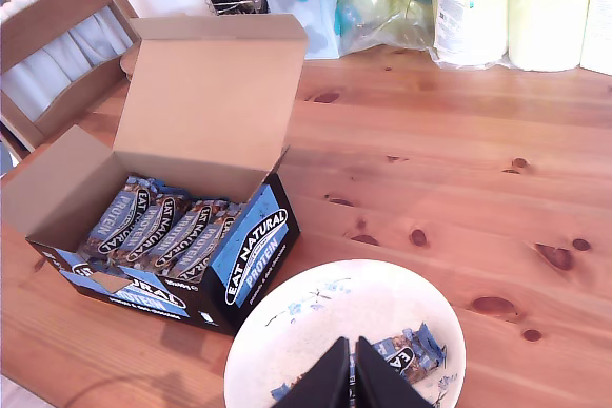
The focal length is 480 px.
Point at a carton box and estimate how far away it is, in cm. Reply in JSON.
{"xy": [209, 105], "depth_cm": 51.5}
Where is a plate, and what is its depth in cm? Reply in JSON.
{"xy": [354, 298], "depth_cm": 44.3}
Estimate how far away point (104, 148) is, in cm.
56.3
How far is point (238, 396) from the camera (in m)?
0.38
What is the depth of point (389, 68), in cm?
73.1
